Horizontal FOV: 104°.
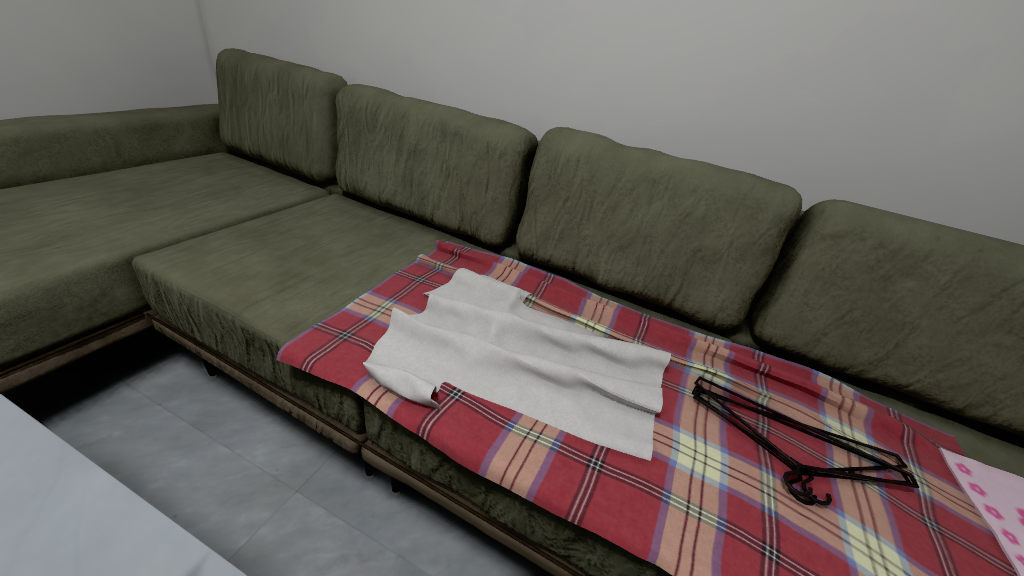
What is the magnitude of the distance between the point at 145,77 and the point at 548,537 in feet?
7.400

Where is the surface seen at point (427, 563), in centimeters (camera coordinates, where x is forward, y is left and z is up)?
(94.0, 19.8, -64.4)

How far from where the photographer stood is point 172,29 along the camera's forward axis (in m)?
1.684

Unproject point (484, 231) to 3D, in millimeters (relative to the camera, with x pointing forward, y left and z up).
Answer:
(1298, 89, 182)

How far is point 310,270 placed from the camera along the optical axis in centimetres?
109.8

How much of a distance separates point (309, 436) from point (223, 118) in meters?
1.352

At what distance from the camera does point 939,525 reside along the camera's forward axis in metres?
0.717

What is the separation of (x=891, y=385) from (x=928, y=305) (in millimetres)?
218

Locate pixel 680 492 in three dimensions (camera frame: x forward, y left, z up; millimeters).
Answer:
(698, -292, -355)

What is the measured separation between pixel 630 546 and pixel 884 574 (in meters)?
0.406

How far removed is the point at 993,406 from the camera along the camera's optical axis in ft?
2.932

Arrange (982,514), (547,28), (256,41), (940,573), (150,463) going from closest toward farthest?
(940,573)
(982,514)
(150,463)
(547,28)
(256,41)

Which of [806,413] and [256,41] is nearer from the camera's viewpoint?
[806,413]

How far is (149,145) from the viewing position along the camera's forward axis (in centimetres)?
153.4

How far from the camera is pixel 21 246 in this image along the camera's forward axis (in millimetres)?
1002

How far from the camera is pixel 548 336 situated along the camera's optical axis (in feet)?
3.099

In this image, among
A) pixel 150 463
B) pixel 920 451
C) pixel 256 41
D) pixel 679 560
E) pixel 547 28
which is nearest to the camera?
pixel 679 560

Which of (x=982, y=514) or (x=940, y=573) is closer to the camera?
(x=940, y=573)

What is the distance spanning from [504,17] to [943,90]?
115.6 centimetres

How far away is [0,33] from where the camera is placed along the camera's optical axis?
4.233ft

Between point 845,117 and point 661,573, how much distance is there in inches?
45.86

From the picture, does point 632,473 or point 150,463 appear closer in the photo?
point 632,473

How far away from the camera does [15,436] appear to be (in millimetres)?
518
